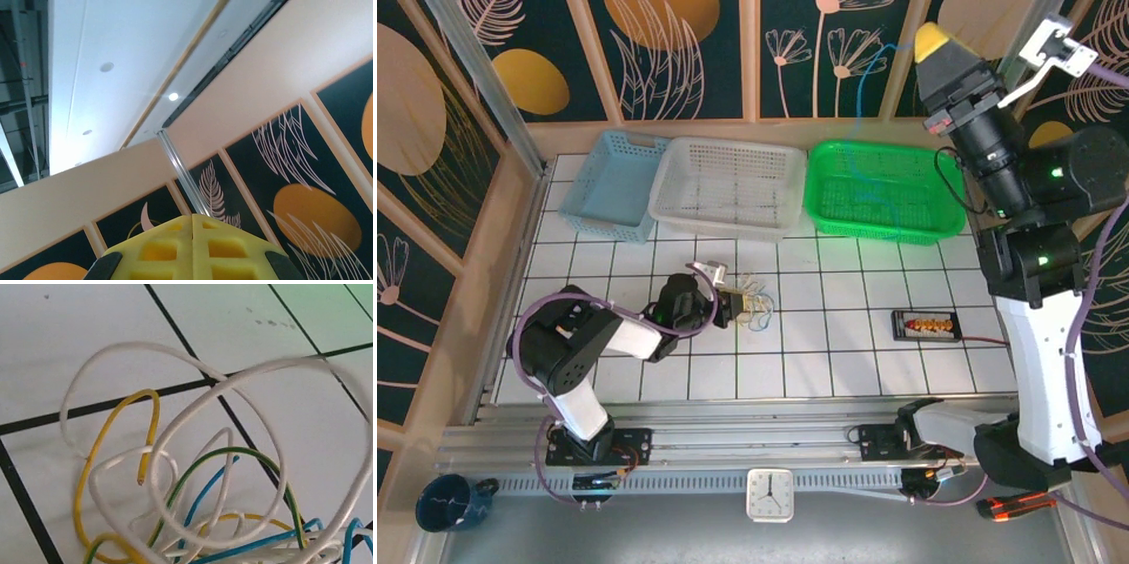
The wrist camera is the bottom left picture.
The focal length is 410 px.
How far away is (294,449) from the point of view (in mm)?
202

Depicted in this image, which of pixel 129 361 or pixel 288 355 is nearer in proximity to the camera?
pixel 129 361

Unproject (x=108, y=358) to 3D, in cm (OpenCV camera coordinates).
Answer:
(-3.3, -2.7, 18.1)

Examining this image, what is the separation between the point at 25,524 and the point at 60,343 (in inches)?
3.06

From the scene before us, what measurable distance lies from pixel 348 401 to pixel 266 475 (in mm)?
98

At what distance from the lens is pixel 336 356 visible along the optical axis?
0.27 metres

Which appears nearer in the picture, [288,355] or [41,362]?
[41,362]

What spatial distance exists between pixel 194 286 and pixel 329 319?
0.11 meters

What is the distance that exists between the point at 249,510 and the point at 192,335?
0.10 metres

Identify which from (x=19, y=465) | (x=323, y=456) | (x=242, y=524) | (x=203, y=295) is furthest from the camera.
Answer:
(x=203, y=295)

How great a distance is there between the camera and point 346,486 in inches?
8.04

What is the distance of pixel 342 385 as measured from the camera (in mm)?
254

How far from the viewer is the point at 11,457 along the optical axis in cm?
13.8

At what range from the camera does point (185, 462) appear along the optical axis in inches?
6.57

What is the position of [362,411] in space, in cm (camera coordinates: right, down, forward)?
(10.9, -0.8, 24.7)

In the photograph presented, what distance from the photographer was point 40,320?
176 mm

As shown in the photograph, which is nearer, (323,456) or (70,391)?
(70,391)

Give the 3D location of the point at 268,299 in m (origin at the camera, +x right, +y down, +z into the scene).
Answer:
(0.053, -0.080, 0.270)

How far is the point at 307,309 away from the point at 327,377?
6.2cm

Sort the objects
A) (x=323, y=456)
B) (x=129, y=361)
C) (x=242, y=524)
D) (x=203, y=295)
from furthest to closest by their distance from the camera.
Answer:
(x=203, y=295) > (x=323, y=456) > (x=129, y=361) > (x=242, y=524)

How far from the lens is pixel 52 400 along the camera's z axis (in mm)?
157

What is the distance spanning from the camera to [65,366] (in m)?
0.17

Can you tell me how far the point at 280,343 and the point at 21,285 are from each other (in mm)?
141
